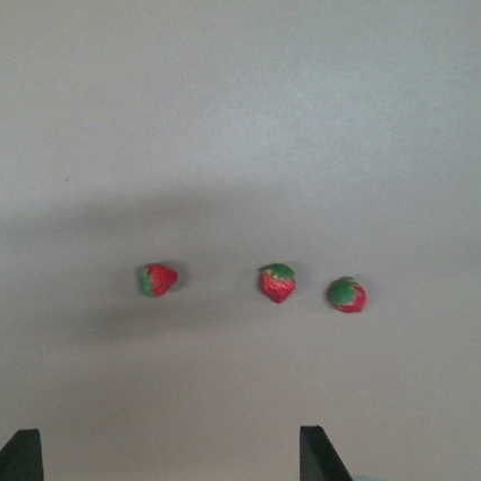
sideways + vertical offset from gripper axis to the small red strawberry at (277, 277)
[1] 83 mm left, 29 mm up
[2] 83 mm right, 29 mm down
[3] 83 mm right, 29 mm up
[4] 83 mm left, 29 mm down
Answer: 3
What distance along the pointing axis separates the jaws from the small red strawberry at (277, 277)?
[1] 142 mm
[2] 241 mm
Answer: 2
